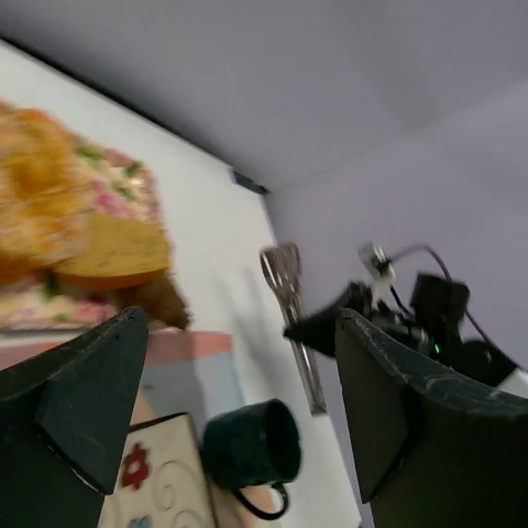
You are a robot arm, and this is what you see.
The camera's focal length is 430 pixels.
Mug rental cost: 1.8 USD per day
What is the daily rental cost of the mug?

The mug costs 1.8 USD per day to rent.

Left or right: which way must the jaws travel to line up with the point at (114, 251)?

left

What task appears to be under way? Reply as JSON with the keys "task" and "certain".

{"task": "open gripper positioned over a table of kitchen items, possibly to pick one up", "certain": false}

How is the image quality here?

The picture is rather dim and blurry.

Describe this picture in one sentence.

Between two dark gripper fingers, a white table holds a dark green mug, a silver utensil, a decorated square item and some food-like items on a floral surface, with another dark device with cables on the right.

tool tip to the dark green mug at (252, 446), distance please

34.4cm

